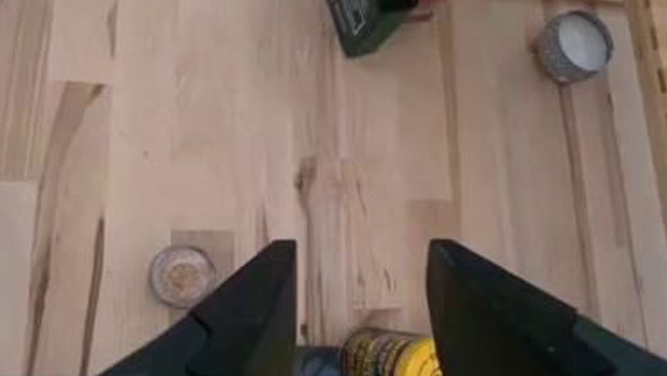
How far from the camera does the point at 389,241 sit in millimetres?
450

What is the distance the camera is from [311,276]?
16.73 inches

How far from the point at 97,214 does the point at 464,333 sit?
34.4 centimetres

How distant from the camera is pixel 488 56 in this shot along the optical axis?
0.516 metres

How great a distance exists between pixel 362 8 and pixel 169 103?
15.4 centimetres

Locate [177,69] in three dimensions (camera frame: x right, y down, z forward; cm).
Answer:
(-11.5, -8.7, 42.5)

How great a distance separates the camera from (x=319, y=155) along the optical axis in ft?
1.465

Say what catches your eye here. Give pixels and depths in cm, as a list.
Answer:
- white-capped jar (574,44): 50.8 cm

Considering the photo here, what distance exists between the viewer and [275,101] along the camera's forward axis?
1.457ft

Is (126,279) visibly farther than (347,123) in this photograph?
No

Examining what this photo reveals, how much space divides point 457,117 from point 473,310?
0.419 m

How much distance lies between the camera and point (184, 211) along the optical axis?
40.6cm

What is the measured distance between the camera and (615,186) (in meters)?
0.531

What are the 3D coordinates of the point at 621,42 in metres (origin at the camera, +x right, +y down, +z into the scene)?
(0.276, -0.140, 0.569)

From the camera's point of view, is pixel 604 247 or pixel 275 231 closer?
pixel 275 231

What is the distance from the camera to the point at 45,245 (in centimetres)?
37.3

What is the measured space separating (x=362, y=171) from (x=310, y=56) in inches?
3.94

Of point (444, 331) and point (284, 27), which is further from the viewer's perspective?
point (284, 27)
